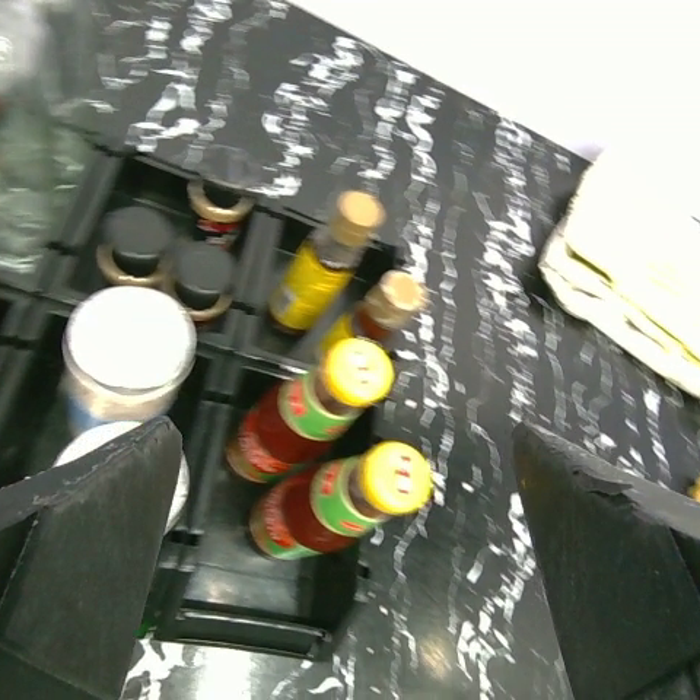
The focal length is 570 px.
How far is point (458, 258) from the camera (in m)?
0.614
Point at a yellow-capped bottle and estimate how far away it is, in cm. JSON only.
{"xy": [323, 266], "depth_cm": 40.3}
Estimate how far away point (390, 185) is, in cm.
61.2
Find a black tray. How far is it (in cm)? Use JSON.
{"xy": [232, 597], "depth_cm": 39.7}
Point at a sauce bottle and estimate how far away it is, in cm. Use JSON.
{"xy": [301, 416], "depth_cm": 31.4}
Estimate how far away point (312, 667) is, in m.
0.404
